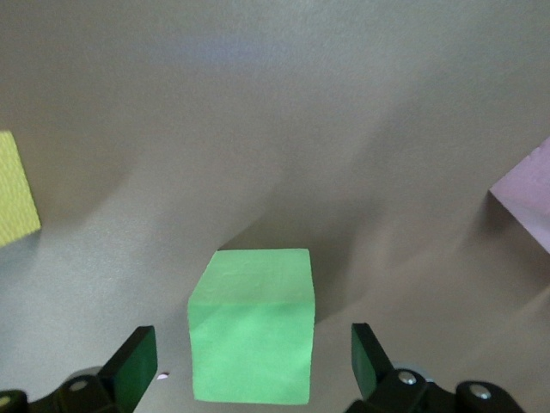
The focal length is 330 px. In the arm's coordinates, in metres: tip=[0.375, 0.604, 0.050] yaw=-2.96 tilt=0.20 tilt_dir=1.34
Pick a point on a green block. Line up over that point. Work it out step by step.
Green block: pixel (251, 322)
Going straight down, the gripper lands at: (255, 329)
Error right in the picture ≈ 0.001 m
Error up in the picture ≈ 0.014 m
Picture right, in the arm's axes = (cos(yaw), sin(yaw)) = (cos(-2.96), sin(-2.96)) = (-0.984, -0.181)
Picture up, in the arm's axes = (-sin(yaw), cos(yaw)) = (0.181, -0.984)
Move = error right · picture right + error up · picture up = 0.001 · (-0.984, -0.181) + 0.014 · (0.181, -0.984) = (0.002, -0.014) m
Goal = tip + move = (0.375, 0.604) + (0.002, -0.014) = (0.377, 0.590) m
Distance to move = √(0.002² + (-0.014)²) = 0.014 m
Lined up already (within 0.02 m)? 0.014 < 0.02, so yes
